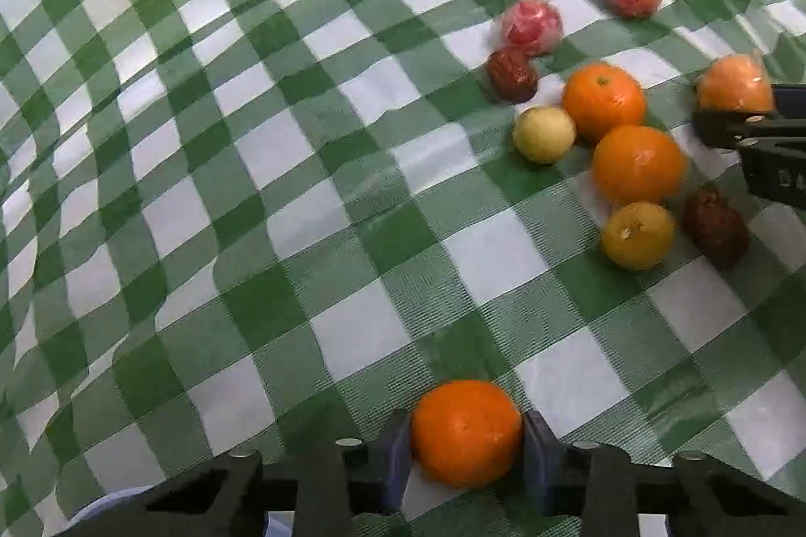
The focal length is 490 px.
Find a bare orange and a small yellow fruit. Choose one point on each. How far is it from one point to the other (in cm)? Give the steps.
Bare orange: at (466, 441), depth ≈ 13.5 cm
Small yellow fruit: at (544, 134), depth ≈ 19.4 cm
Offset across the image ≈ 11.4 cm
Depth offset = 19.4 - 13.5 = 5.9 cm
Straight-line distance = √(offset across the image² + depth offset²) = √(11.4² + 5.9²) = 12.8 cm
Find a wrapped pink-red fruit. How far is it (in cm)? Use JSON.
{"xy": [532, 25], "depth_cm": 21.2}
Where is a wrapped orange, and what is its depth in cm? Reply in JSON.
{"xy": [733, 85], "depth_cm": 18.6}
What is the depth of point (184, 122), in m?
0.232
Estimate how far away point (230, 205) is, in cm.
21.1
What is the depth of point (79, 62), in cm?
24.6
